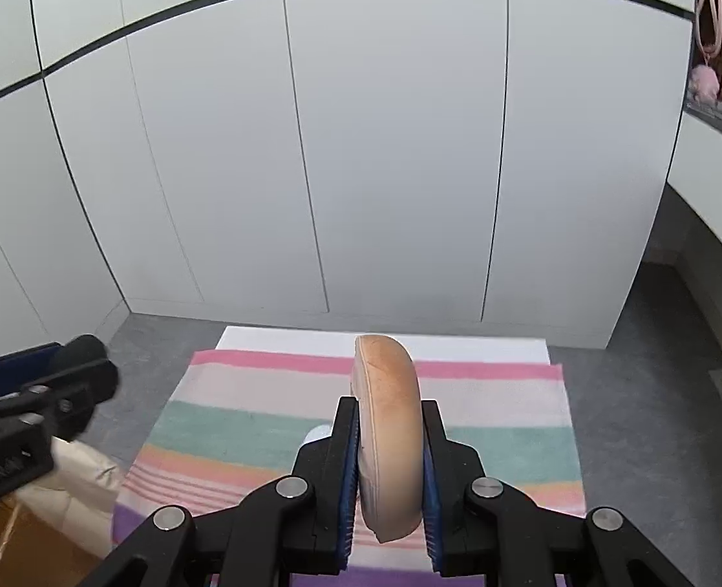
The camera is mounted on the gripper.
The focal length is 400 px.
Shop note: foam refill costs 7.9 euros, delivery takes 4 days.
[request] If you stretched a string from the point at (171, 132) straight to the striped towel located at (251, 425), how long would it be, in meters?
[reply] That's roughly 0.838 meters.
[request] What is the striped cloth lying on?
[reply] A white flat surface
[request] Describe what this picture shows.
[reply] A black robotic gripper holds a soft-looking beige and brown object above a colourful cloth, with plain white panels behind and a grey floor around.
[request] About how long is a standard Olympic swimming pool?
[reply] 50 metres
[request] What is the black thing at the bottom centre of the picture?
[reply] A gripper
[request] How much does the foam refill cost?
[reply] 7.9 euros
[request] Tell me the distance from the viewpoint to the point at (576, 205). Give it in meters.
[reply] Maybe 0.856 meters.
